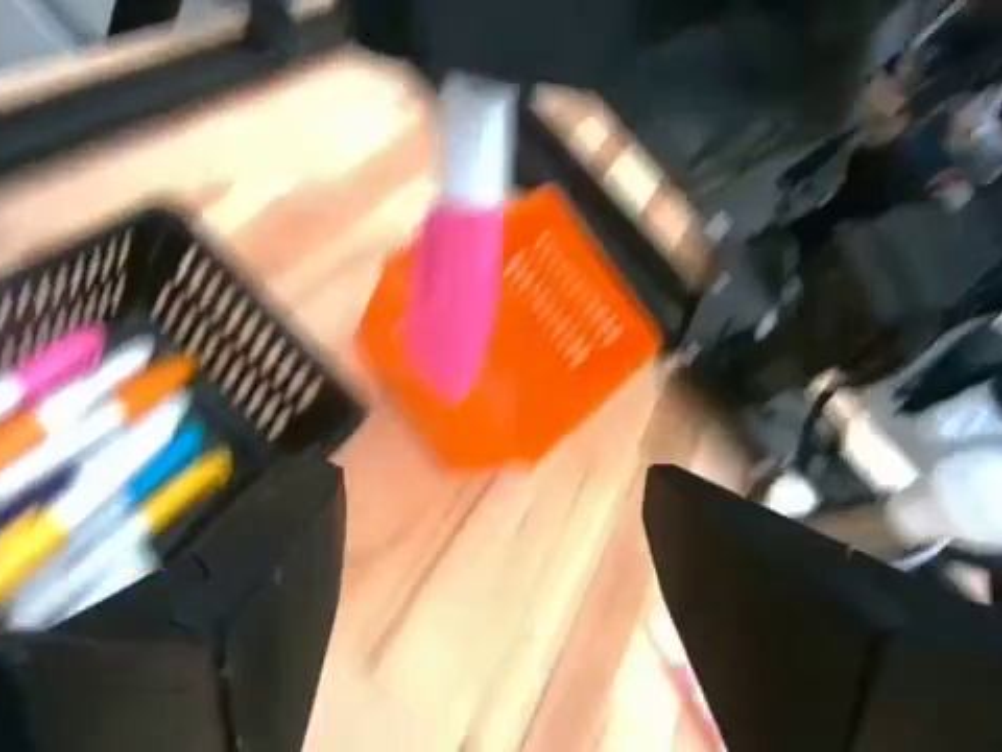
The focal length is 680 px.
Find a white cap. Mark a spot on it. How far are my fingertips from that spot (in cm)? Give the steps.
Where the fingertips would meet: at (503, 501), depth ≈ 11.0 cm
White cap: at (982, 502), depth ≈ 37.3 cm
Ahead = object depth − fingertip depth = 37.3 − 11.0 = 26.3 cm
Right of the fingertips ≈ 29.2 cm
Down from the fingertips ≈ 4.8 cm
Distance = √(ahead² + right² + down²) = √(26.3² + 29.2² + 4.8²) = 39.6 cm
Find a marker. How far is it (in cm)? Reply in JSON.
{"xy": [72, 354], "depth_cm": 24.5}
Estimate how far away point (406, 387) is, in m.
0.326
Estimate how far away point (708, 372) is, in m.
0.484
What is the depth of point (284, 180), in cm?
35.9
